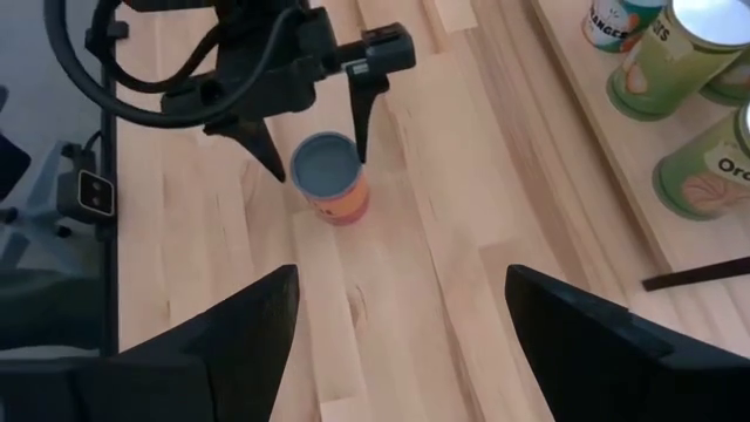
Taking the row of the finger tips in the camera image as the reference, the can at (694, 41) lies above it.
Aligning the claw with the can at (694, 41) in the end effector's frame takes 22.4 centimetres to the right and 7.7 centimetres up.
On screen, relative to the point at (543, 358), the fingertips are higher.
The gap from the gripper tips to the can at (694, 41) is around 31.6 centimetres.
